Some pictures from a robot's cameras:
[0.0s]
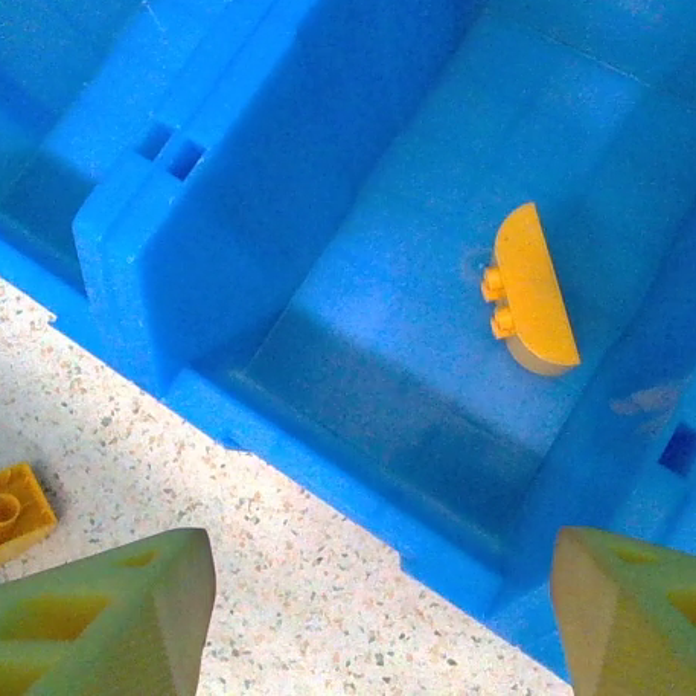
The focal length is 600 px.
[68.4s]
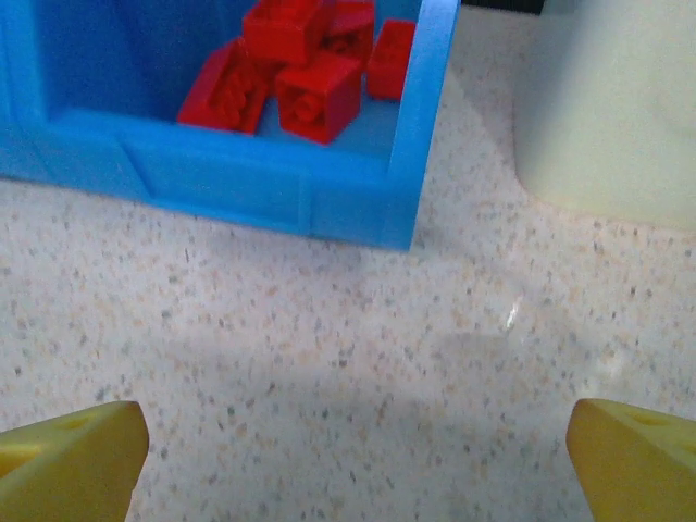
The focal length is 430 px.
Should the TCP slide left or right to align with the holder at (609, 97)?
The side of the gripper that the holder at (609, 97) is on is the right.
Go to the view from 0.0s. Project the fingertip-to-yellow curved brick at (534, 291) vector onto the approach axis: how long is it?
Projected onto the approach axis, the distance from the fingertips to the yellow curved brick at (534, 291) comes to 132 mm.
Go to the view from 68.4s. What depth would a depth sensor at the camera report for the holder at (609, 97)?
Looking through the camera, the holder at (609, 97) is about 165 mm away.
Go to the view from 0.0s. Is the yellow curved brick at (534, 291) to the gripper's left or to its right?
Relative to the end effector, the yellow curved brick at (534, 291) falls on the right.
